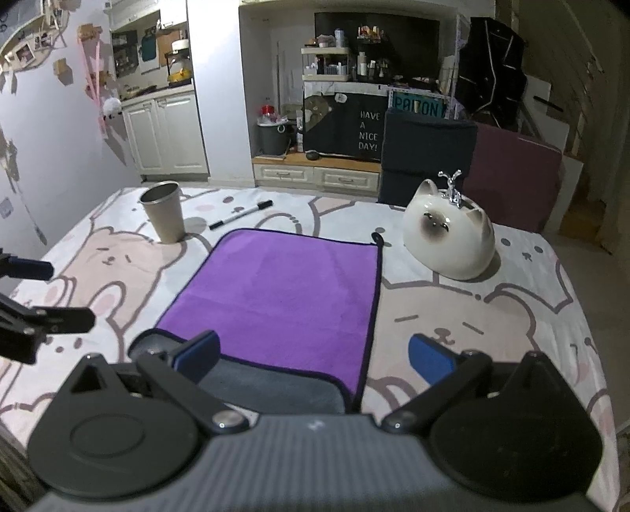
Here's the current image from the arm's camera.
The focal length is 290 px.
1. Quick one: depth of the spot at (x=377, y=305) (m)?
0.41 meters
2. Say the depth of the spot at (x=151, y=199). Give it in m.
0.50 meters
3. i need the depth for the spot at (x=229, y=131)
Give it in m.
2.04 meters
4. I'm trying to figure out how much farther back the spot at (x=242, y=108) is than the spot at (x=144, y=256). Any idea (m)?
1.40 meters
